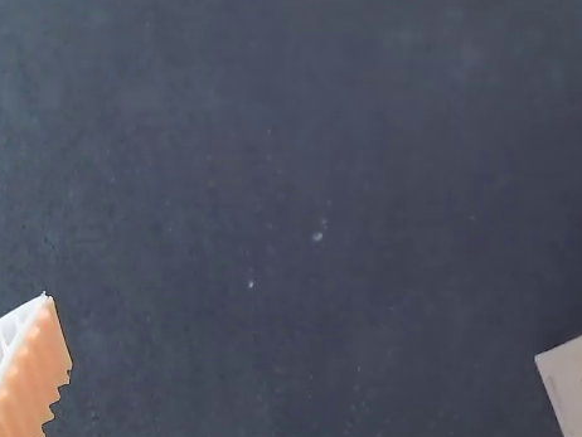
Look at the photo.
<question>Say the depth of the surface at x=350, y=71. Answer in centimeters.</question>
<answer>32.6 centimeters</answer>
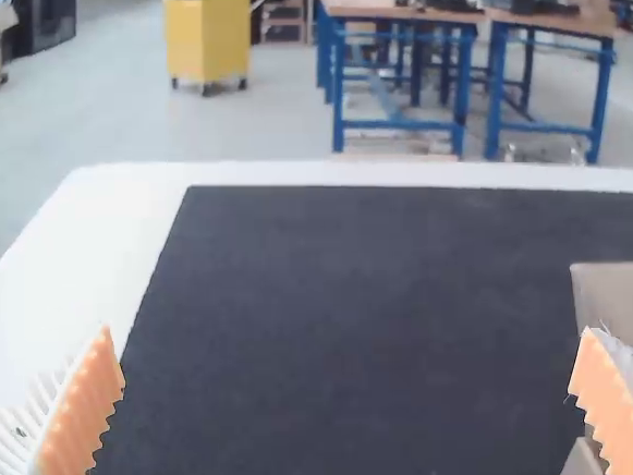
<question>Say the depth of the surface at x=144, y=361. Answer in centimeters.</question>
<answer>56.1 centimeters</answer>
